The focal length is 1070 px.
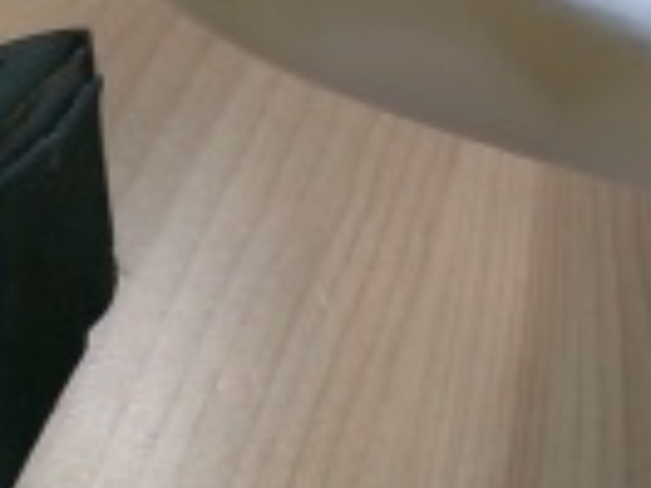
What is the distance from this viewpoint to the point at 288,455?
0.198 meters

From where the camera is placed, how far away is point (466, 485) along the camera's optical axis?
0.641 ft

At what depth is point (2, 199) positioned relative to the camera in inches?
3.41

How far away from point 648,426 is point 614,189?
58 mm

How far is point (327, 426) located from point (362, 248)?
41 millimetres

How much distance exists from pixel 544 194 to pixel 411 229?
0.105 ft

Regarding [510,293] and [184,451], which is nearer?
[184,451]

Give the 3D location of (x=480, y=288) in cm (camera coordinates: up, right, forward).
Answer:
(-0.9, 3.2, 22.1)

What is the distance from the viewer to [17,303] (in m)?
0.091

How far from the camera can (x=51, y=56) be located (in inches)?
3.91

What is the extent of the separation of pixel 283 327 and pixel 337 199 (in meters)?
0.034

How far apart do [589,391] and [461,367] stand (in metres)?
0.025

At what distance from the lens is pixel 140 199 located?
23.2 centimetres

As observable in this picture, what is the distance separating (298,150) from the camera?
0.794ft

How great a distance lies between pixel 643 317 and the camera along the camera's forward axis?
0.218 metres

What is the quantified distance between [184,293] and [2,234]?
131 millimetres

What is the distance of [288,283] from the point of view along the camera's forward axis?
221mm

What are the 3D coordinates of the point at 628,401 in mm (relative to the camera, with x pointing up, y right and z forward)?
(-30, 59, 207)

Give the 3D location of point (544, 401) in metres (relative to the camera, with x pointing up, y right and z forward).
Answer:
(-0.030, 0.042, 0.206)
